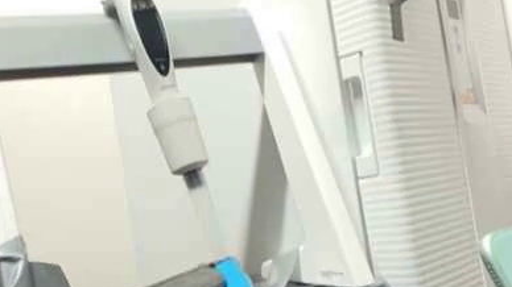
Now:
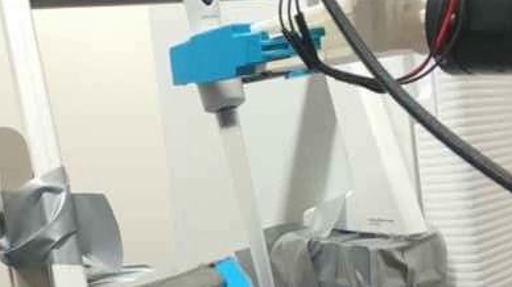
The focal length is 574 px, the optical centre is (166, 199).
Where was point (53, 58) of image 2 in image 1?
[18, 115]
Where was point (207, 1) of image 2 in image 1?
[164, 73]
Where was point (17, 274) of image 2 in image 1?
out of view
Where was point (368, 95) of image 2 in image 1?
[315, 157]
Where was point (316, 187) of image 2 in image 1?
[271, 241]
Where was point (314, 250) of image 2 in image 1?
out of view
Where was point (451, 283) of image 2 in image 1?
out of view
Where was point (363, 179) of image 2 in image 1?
[313, 234]
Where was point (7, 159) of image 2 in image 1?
out of view
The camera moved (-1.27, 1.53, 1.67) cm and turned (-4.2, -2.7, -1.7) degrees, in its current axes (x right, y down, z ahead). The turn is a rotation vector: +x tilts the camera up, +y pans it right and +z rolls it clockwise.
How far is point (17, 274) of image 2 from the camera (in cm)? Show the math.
Same point in image 1: out of view, so can't triangulate
Estimated depth ≈ 38.3 cm
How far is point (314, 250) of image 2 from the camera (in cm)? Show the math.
Same point in image 1: out of view, so can't triangulate
Estimated depth ≈ 49.3 cm
